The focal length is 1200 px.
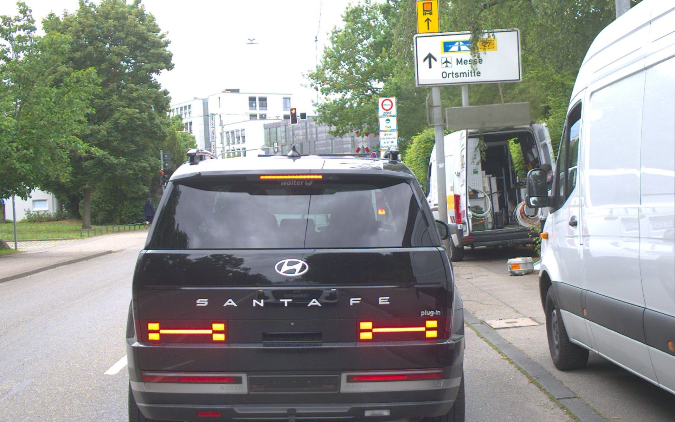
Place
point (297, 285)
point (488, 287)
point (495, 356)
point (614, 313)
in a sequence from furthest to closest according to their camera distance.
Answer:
1. point (488, 287)
2. point (495, 356)
3. point (614, 313)
4. point (297, 285)

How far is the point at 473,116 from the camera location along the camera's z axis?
900 inches

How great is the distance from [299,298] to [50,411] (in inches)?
126

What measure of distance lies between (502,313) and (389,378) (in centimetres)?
871

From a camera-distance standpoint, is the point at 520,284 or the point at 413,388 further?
the point at 520,284

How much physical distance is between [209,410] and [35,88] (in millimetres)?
31285

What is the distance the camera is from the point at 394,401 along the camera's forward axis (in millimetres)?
5970

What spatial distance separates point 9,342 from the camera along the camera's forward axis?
1292cm

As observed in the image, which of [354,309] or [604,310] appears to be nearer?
[354,309]

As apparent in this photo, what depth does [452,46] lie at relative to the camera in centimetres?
2287

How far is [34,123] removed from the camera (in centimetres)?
3539

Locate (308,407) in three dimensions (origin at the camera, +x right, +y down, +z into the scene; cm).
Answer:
(-14, 103, 621)

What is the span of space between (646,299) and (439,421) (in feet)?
5.39

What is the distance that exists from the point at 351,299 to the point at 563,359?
4249mm

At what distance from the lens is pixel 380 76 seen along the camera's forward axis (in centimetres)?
6341

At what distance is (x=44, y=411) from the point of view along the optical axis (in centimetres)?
841

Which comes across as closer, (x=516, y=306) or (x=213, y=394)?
(x=213, y=394)

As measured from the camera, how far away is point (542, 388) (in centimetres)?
924

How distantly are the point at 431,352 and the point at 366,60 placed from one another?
190 feet

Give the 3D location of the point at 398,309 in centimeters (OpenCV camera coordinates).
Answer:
(31, 50, 596)

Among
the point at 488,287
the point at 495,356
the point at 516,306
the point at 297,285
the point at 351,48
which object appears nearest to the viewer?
the point at 297,285

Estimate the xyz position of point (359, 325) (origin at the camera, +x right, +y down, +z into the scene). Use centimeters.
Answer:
(12, 59, 604)

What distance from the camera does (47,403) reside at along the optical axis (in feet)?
29.0
